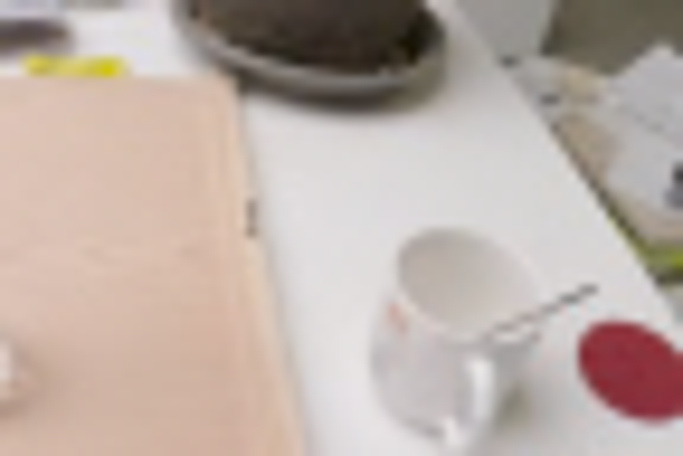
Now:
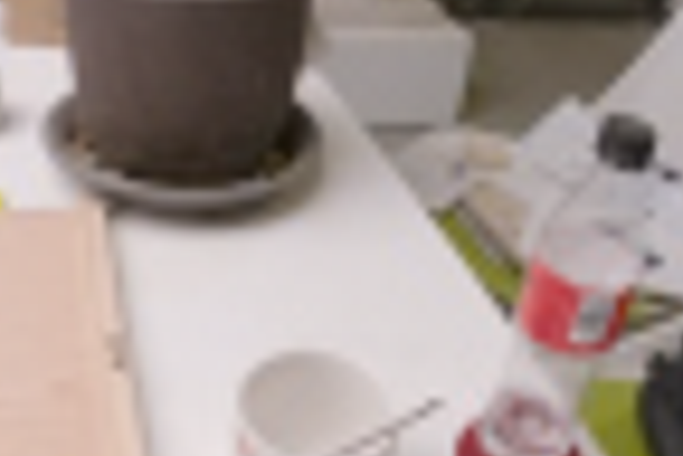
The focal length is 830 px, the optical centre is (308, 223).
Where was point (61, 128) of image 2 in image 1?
[186, 4]
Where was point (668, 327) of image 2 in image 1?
out of view
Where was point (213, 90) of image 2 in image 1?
out of view
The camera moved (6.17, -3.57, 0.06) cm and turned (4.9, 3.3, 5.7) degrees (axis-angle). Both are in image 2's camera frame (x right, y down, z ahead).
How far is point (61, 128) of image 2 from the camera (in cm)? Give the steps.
In image 1: (186, 4)
Lens distortion: too large to triangulate
Estimated depth ~ 77.7 cm
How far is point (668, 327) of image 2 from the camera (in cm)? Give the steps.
In image 1: out of view, so can't triangulate
Estimated depth ~ 108.5 cm
